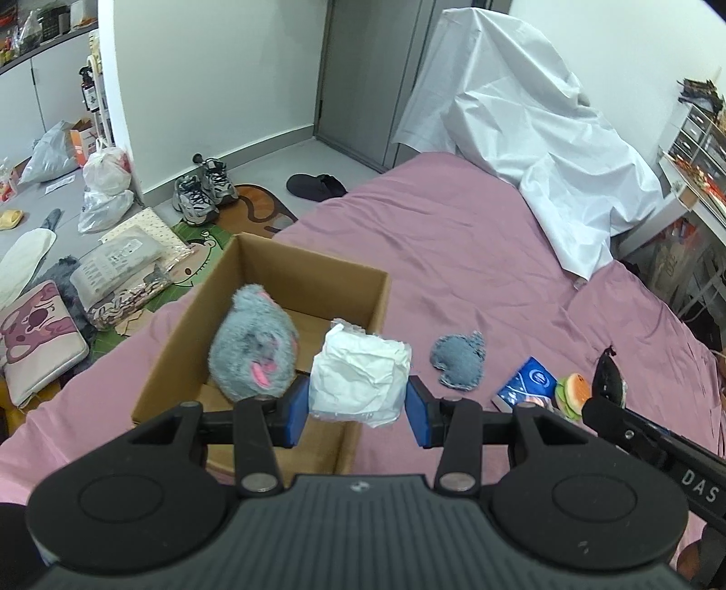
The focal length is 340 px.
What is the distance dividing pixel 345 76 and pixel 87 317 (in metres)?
1.40

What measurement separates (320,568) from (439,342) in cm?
34.0

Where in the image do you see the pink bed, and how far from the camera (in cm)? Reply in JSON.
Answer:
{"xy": [454, 245], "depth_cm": 48.1}

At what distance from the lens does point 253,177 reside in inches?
51.92

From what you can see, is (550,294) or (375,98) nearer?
(550,294)

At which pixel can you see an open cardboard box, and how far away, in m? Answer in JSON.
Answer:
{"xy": [317, 283], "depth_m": 0.330}

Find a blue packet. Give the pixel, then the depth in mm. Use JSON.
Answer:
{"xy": [526, 381], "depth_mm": 328}

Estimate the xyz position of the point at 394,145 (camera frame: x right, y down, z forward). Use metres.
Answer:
(0.152, -0.674, 1.339)

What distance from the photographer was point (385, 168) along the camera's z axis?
1437mm

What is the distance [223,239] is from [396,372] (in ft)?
3.48

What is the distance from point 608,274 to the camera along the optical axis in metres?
0.49

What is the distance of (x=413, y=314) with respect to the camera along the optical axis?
392 millimetres

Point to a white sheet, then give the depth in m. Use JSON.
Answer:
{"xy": [536, 149], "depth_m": 0.642}

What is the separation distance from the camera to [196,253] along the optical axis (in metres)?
1.00

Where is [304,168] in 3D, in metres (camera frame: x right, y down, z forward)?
(-0.241, -0.595, 1.407)

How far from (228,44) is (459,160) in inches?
39.35

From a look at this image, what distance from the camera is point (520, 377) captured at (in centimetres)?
33.2

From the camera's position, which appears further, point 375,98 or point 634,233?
point 375,98

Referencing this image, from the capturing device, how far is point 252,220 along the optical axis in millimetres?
1137

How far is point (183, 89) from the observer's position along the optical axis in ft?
3.04

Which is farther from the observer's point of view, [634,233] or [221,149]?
[221,149]

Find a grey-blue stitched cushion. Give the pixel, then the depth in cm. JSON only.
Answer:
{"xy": [458, 361], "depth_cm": 34.3}
